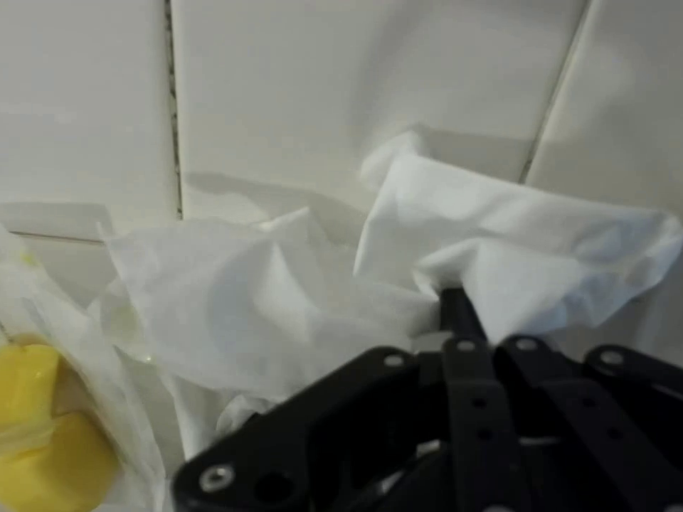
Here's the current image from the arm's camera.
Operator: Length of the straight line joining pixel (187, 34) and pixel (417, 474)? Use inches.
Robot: Around 4.9 in, point to point.
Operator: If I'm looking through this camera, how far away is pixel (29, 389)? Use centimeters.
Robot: 19.5 cm, roughly.
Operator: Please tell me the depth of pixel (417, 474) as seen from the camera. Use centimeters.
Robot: Around 8.8 cm.
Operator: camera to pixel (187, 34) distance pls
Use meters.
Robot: 0.145 m, roughly.
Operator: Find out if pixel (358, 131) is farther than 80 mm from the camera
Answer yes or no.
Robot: yes
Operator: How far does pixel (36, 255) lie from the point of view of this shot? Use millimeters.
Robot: Pixel (36, 255) sits about 188 mm away.
